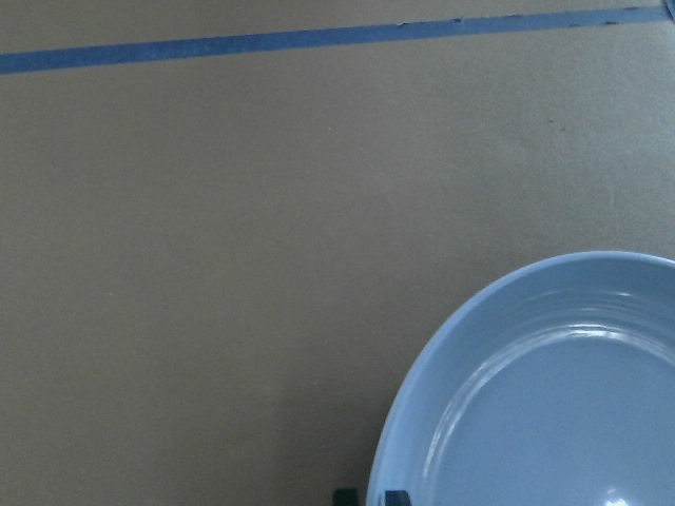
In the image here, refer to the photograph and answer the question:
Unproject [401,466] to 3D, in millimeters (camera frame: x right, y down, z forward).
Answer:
(21, 70, 163)

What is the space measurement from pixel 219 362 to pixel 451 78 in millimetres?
162

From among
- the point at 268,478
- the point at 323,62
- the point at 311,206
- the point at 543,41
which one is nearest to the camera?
the point at 268,478

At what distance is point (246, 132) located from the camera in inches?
7.93

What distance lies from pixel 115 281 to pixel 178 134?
6.4 cm

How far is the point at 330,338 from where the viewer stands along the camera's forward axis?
0.180 meters

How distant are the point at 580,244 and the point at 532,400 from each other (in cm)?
7.3

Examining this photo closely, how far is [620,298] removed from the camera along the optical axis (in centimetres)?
18.6

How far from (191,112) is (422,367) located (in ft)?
0.444

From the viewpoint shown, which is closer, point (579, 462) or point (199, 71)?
point (579, 462)

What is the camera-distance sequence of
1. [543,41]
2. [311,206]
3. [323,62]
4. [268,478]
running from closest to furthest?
[268,478] → [311,206] → [323,62] → [543,41]

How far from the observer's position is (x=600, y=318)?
0.621 ft

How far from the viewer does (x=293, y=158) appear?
7.92 inches

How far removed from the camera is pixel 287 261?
0.613 ft

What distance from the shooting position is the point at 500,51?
0.781 ft

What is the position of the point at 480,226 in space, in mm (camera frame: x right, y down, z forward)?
(60, -13, 206)

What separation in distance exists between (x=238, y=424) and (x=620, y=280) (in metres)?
0.148

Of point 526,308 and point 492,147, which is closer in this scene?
point 526,308

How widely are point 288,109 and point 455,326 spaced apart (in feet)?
0.370

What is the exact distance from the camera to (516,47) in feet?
0.789

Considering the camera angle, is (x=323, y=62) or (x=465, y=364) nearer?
(x=465, y=364)

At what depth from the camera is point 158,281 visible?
176 millimetres

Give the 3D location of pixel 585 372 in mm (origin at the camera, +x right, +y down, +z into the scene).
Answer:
(95, 45, 187)
